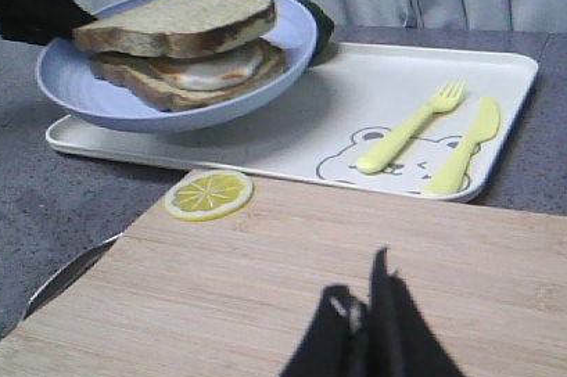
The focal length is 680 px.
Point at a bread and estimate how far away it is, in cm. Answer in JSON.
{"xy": [186, 24], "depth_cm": 51.4}
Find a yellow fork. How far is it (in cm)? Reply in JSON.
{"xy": [377, 157], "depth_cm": 49.8}
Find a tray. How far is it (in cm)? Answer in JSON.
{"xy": [309, 135], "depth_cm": 55.4}
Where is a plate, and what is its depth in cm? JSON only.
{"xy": [103, 104], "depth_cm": 53.3}
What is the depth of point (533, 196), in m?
0.457
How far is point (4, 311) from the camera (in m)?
0.398
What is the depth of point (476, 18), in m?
0.753
